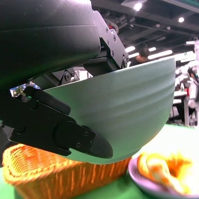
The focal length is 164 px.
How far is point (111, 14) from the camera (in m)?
4.251
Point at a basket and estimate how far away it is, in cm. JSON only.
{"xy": [52, 174], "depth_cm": 27.0}
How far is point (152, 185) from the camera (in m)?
0.316
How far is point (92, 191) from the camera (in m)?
0.338
